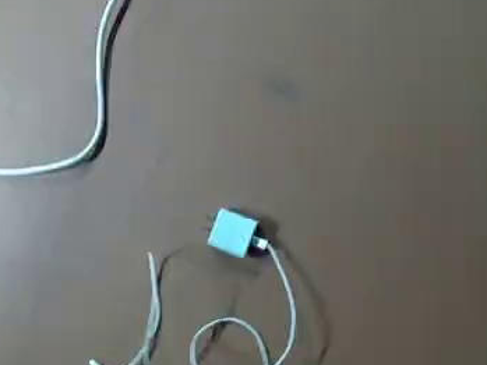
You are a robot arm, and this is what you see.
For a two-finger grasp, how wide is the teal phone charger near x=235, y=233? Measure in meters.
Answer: 0.044 m.
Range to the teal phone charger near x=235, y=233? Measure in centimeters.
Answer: 56.9 cm.
